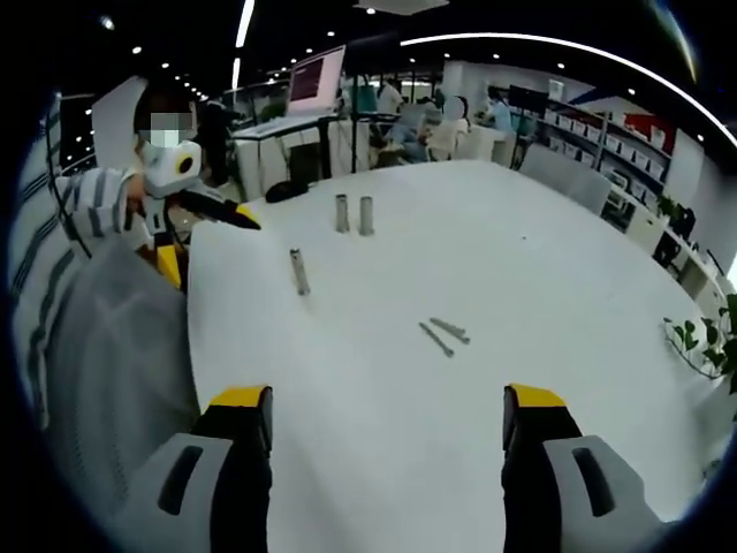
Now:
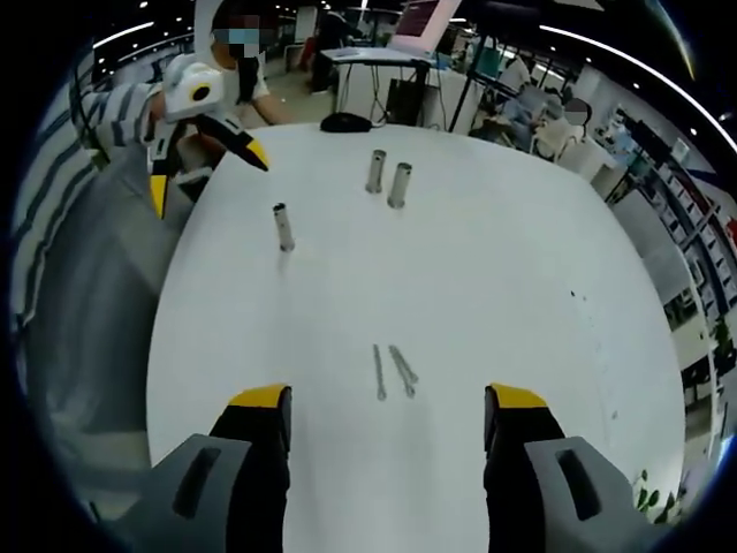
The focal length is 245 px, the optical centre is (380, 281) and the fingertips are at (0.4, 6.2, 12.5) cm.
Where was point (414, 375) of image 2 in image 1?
[461, 330]
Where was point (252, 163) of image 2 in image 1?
[244, 225]
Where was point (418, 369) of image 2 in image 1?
[461, 325]
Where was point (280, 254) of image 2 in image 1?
[300, 298]
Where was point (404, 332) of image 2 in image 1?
[436, 307]
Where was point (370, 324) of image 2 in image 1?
[406, 313]
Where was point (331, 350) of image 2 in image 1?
[391, 343]
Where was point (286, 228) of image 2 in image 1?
[303, 271]
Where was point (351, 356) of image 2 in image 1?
[409, 339]
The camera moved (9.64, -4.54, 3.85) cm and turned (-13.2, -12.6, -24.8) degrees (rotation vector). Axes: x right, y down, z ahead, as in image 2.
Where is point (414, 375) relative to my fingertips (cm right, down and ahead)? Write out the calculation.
Match in image 1: (461, 330)
Lens distortion: small
Corrected for the turn = (461, 330) rotated by (13.2, 12.6, 24.8) degrees = (502, 319)
Shift in x = 502 - 414 = 88 px
Pixels from centre = 502 - 380 = 122 px
Depth = (focal length × move right - pixels from centre × move ahead) / shift = (245 × 9.64 - 122 × 3.85) / 88 = (2361.8 - 469.7) / 88 = 1892.1 / 88 = 21.5 cm
Right of the camera ≈ 3.1 cm
Down from the camera ≈ 8.8 cm
Offset = (right, down, depth) - fingertips = (3.1, 8.8, 21.5) - (0.4, 6.2, 12.5) = (2.7, 2.6, 9.0) cm
Between the fingers? no
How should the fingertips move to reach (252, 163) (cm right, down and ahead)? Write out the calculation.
Match in image 1: (244, 225)
Lens distortion: too large to triangulate
Depth ≈ 22.9 cm
Right of the camera ≈ -14.7 cm
Down from the camera ≈ -13.6 cm
Offset = (right, down, depth) - fingertips = (-14.7, -13.6, 22.9) - (0.4, 6.2, 12.5) = (-15.1, -19.8, 10.4) cm
Between the fingers? no
